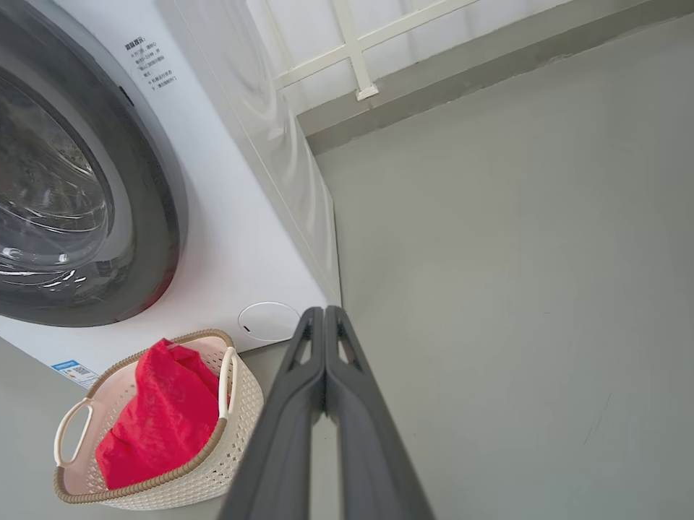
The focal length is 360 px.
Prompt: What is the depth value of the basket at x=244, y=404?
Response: 47.6 cm

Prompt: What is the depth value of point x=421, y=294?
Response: 61.6 cm

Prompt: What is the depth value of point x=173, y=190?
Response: 39.5 cm

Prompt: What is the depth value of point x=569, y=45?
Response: 104.6 cm

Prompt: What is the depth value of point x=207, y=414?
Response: 47.1 cm

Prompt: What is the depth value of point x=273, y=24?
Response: 105.7 cm

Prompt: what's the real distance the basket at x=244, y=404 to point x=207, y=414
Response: 5.3 cm

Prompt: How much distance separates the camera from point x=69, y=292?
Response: 48.0 cm

